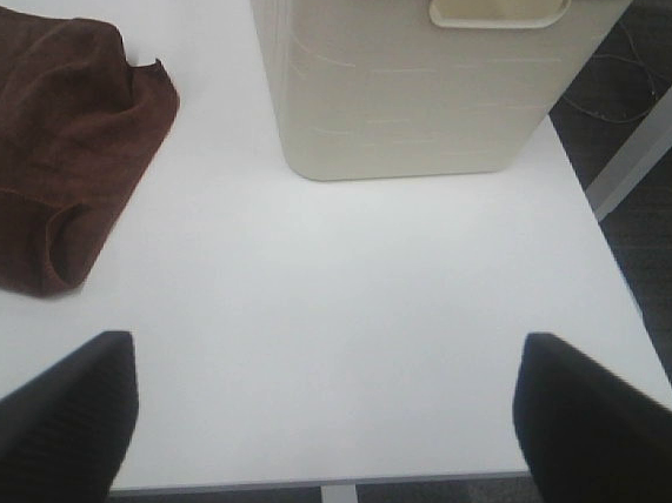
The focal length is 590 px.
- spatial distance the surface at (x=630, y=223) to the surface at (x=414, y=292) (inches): 57.3
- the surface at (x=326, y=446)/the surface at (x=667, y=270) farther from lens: surface at (x=667, y=270)
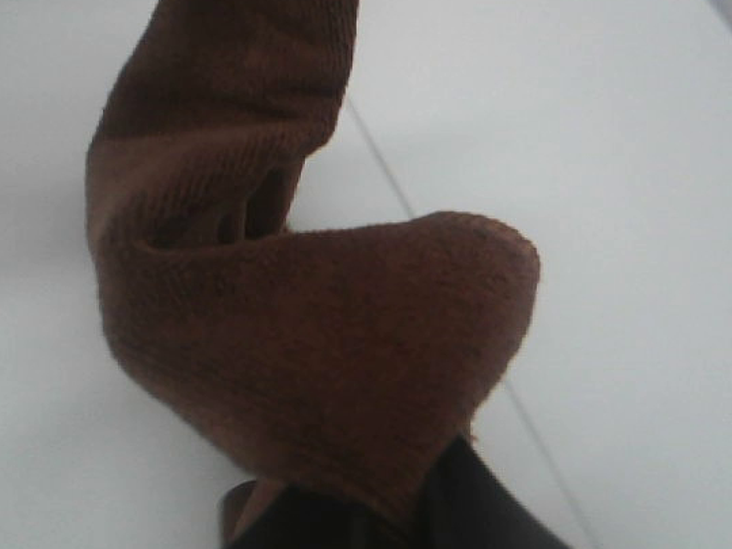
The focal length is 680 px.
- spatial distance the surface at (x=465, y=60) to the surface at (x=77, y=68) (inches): 9.0
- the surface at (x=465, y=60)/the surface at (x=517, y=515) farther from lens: surface at (x=465, y=60)
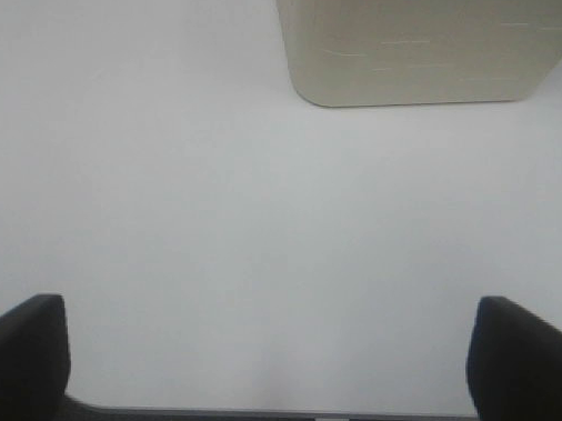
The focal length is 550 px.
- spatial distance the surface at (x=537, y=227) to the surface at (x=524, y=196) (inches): 1.1
